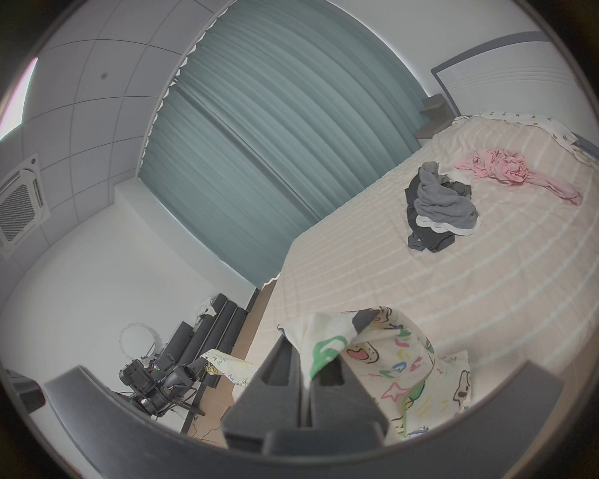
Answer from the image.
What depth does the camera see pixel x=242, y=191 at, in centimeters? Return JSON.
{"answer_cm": 176}
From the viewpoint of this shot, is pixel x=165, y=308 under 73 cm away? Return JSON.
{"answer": false}
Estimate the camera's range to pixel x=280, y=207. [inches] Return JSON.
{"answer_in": 71}
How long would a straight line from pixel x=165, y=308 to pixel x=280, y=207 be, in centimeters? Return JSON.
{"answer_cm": 205}
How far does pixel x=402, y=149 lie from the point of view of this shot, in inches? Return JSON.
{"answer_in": 49}
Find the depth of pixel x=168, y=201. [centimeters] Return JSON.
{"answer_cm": 204}
